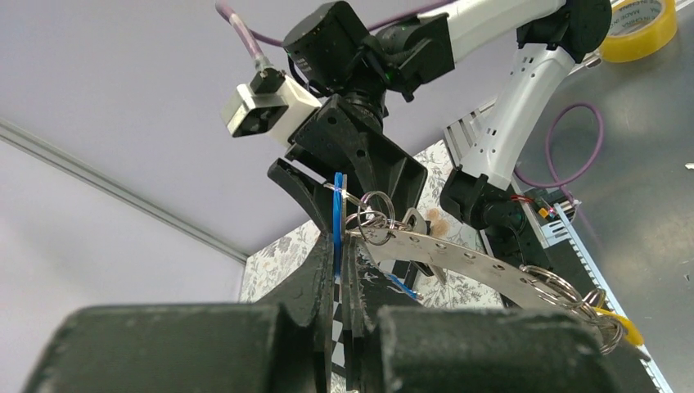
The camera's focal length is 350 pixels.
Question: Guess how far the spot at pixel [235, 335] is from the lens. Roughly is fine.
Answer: 0.03 metres

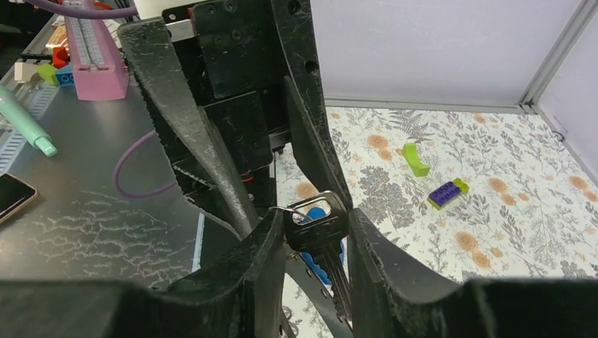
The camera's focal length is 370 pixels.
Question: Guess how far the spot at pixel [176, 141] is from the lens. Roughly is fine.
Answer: 0.20 metres

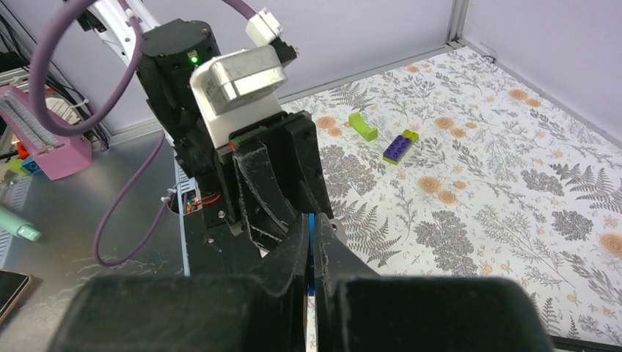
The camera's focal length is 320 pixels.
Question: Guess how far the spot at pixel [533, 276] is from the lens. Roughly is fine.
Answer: 0.47 metres

